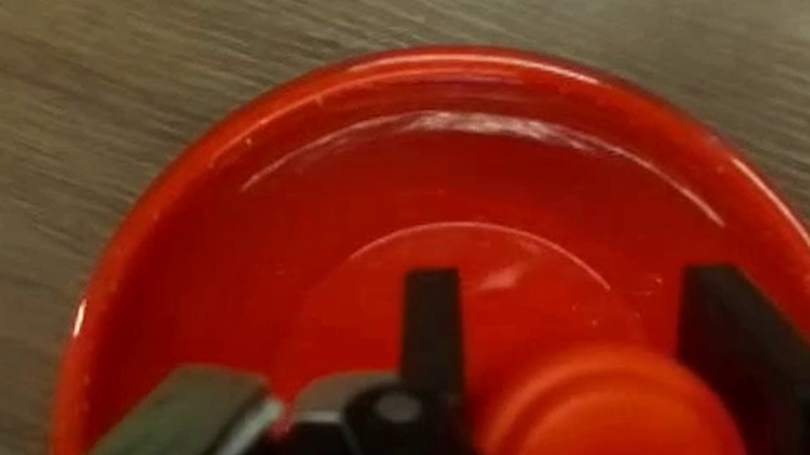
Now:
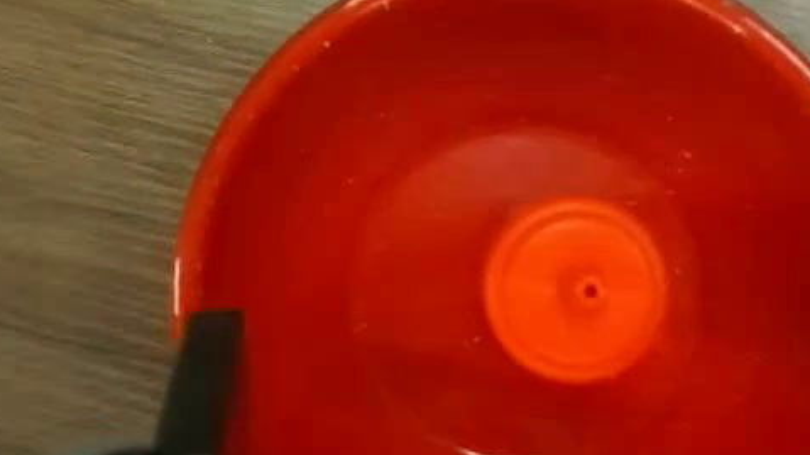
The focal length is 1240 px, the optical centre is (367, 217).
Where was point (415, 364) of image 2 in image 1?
out of view
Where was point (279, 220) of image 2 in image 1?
[190, 319]
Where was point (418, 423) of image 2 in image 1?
out of view
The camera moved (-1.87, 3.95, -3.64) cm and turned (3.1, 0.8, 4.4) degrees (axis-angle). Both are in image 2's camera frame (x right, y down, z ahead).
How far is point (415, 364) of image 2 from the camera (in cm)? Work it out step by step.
Match in image 1: out of view, so can't triangulate
Depth ≈ 32.8 cm
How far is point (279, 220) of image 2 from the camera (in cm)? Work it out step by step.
Match in image 1: (190, 319)
Lens distortion: small
Corrected for the turn = (190, 319) rotated by (-3.1, -0.8, -4.4) degrees = (182, 401)
Disparity in y = 401 - 220 = 181 px
Pixels from centre = 401 - 217 = 184 px
Depth = (focal length * move down - pixels from centre * move ahead) / disparity = (1240 * 3.95 - 184 * (-3.64)) / 181 = (4898 - (-669.76)) / 181 = 5567.76 / 181 = 30.8 cm
